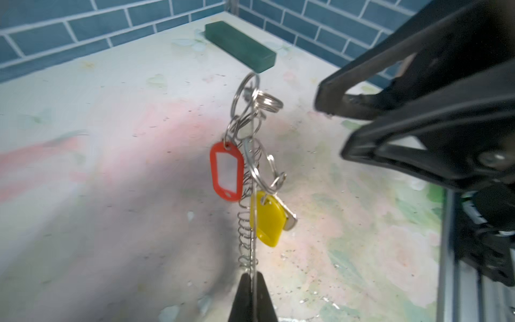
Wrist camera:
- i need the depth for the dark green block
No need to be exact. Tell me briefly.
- The dark green block sits 17 inches from the camera.
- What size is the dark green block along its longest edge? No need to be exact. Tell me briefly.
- The estimate for the length of the dark green block is 8 inches.
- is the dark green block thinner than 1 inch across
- No
